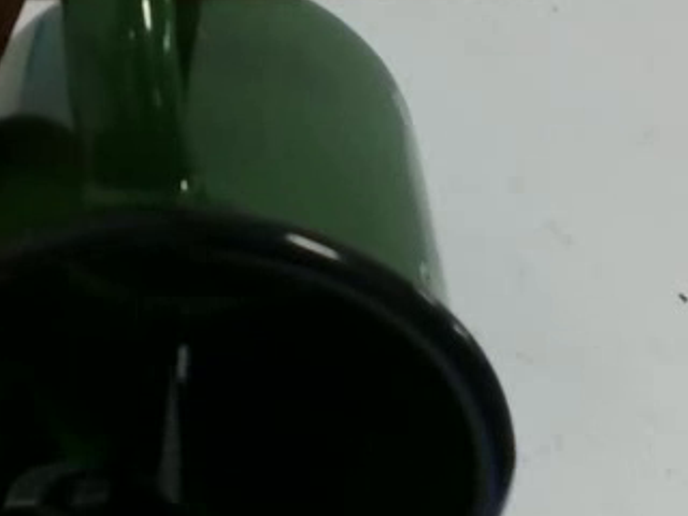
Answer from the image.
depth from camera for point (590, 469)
Somewhere near 36.4 centimeters.
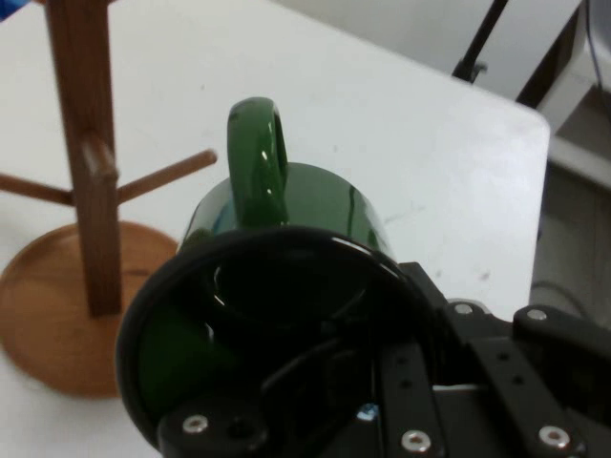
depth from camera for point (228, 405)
Somewhere near 11.6 centimeters.
